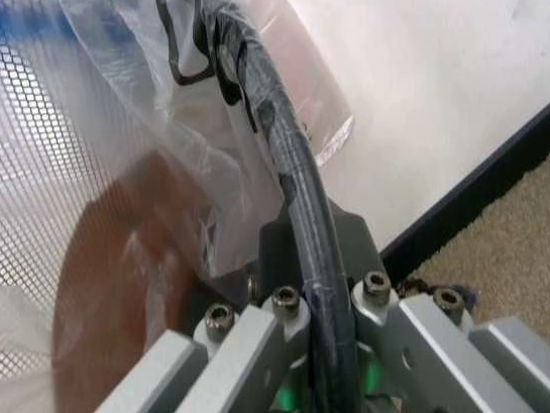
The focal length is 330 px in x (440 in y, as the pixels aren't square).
Along the camera's viewing axis, the point at 379,151 is 16.1 inches out.
Going straight from the point at 325,17 to the point at 363,44 covers 1.9 inches.
The distance from the camera to the point at 325,17 is 13.8 inches.
In this image, the depth of the point at 465,274 is roughly 16.6 inches.
From the viewpoint of this photo, the point at 348,76 is 14.7 inches away.
Going straight from the point at 465,274 to the point at 391,160 covers 5.8 inches.
The point at 391,160 appears at a camera distance of 16.3 inches.
